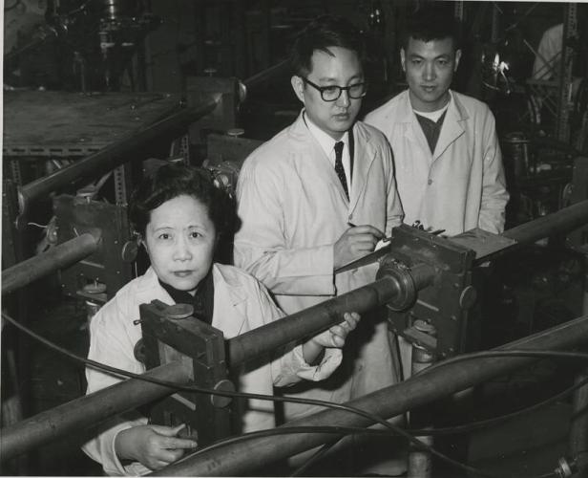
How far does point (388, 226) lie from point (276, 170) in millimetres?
552

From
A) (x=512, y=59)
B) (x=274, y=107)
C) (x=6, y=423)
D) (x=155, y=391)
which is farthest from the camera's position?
(x=274, y=107)

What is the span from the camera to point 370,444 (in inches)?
98.8

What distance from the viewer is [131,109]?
4250mm

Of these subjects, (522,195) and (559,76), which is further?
(559,76)

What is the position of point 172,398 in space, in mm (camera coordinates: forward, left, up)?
(1285, 242, -316)

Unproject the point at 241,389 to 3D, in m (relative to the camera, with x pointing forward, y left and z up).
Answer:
(1.79, 0.15, -0.42)

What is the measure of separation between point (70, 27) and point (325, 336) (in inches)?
176

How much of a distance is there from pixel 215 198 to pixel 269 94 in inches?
270

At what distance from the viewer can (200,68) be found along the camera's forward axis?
8609 millimetres

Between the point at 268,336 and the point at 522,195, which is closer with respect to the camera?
the point at 268,336

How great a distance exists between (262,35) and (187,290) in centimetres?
848

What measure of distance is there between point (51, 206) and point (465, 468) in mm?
3812

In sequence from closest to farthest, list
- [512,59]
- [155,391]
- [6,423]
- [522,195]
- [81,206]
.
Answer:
[155,391] < [81,206] < [6,423] < [522,195] < [512,59]

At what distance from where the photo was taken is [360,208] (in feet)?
7.25

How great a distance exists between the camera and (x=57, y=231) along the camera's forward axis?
2172mm

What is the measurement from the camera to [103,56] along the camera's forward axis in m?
5.28

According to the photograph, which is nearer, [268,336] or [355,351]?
[268,336]

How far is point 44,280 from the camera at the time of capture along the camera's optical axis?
446 centimetres

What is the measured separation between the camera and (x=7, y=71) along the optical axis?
5.82 metres

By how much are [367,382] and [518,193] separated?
2440 millimetres

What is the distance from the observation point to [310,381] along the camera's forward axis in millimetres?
2223

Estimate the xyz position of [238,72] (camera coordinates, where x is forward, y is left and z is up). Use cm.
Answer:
(908, 78, 234)
